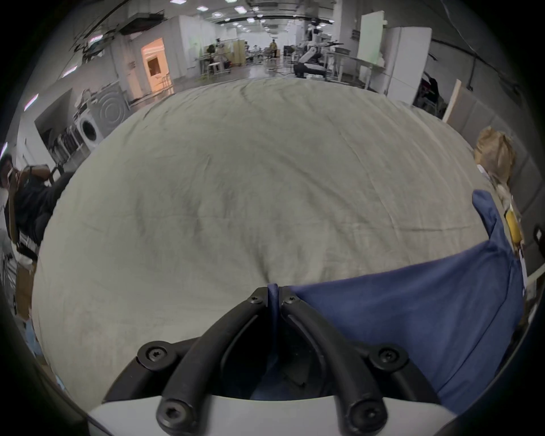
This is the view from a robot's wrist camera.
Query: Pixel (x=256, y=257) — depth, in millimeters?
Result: 138mm
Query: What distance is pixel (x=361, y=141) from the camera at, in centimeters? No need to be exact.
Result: 24cm
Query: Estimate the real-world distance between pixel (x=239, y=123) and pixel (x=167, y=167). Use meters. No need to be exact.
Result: 0.16m
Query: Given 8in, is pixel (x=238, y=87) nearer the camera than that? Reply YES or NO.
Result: NO
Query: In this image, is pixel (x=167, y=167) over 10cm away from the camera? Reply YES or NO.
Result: YES
